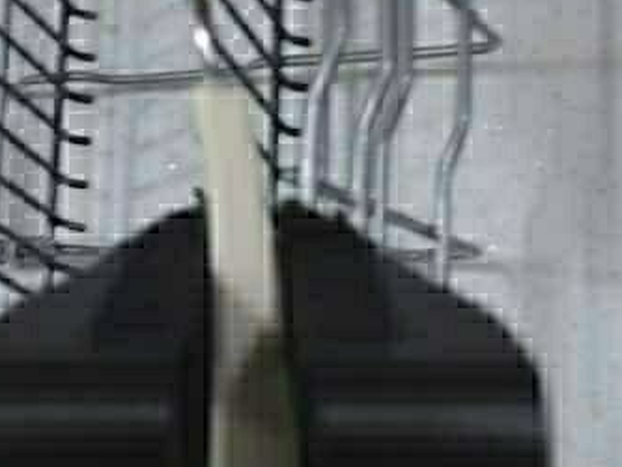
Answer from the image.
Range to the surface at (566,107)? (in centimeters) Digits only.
43.7
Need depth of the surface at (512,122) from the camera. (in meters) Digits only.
0.445
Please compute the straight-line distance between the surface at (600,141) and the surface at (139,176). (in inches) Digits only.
7.4
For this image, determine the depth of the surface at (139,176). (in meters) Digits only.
0.510
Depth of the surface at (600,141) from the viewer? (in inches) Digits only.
16.9
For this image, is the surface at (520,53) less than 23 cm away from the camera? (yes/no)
No.
